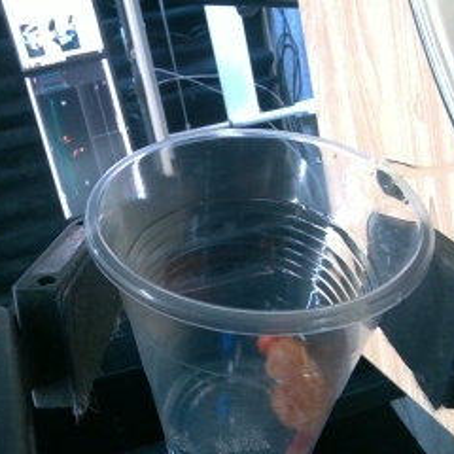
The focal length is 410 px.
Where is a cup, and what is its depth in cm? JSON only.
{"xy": [260, 233], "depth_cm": 12.7}
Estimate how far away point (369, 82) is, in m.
0.385
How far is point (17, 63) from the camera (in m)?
1.836
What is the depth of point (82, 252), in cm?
8.4
